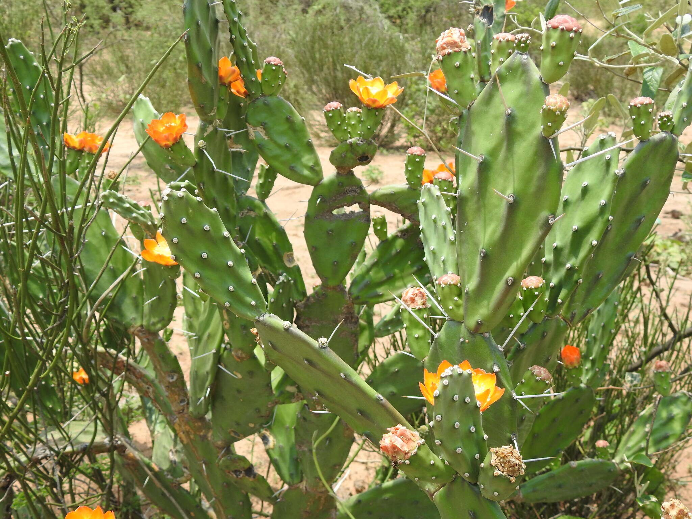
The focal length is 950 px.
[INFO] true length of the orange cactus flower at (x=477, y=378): 2.5 inches
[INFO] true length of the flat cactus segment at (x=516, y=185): 8.7 inches
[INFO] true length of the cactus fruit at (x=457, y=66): 2.7 inches
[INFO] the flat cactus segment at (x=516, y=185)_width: 3.1 inches
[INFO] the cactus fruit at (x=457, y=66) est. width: 1.2 inches
